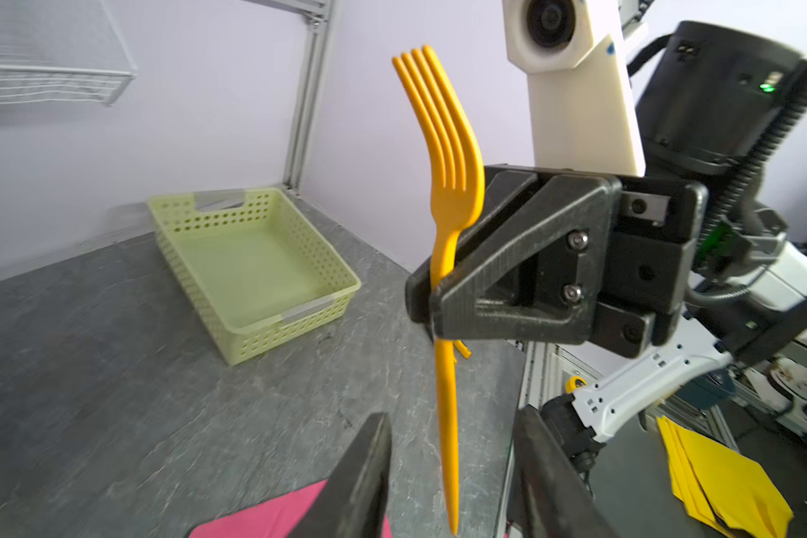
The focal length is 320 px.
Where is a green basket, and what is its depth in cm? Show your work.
Location: (349, 288)
Opposite edges: (215, 192), (301, 335)
Size in the image = sqrt((301 - 215)**2 + (335 - 192)**2) = 167 px
True size ~ 29.4 cm
Distance from the camera = focal length * true size / size in the image = 320 * 29.4 / 167 = 56.3 cm
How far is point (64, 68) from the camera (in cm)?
27.7
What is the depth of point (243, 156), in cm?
70.9
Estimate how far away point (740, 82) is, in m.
0.15
